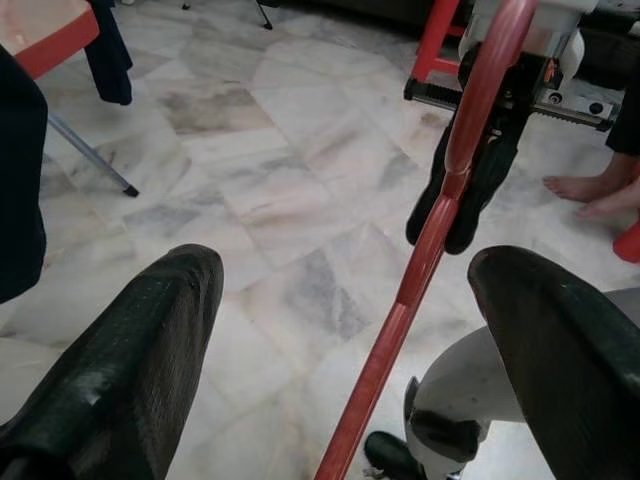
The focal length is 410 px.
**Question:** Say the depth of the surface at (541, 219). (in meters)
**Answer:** About 1.210 m.

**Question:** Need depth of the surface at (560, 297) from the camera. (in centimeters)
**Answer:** About 7.1 cm.

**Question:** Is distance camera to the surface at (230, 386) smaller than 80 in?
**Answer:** Yes.

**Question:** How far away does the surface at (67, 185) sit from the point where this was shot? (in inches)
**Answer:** About 44.3 in.

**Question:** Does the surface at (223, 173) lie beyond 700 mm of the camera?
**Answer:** Yes.

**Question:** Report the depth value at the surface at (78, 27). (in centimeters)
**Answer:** About 26.0 cm.

